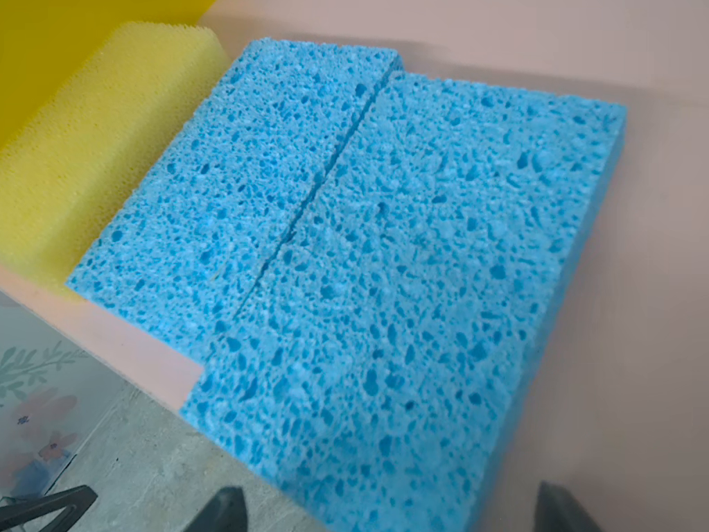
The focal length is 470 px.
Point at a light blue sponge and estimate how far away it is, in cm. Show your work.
Pixel: (372, 363)
Edge pixels: (311, 512), (477, 84)
Size in pixels = √((477 − 311)² + (512 − 84)²) = 459 px
True size ≈ 11.9 cm
Depth = focal length × true size / size in pixels = 470 × 11.9 / 459 = 12.2 cm
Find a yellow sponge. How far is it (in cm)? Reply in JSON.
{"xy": [34, 207], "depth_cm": 16.7}
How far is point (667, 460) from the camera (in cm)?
9.8
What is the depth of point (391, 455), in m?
0.10
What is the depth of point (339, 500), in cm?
9.9
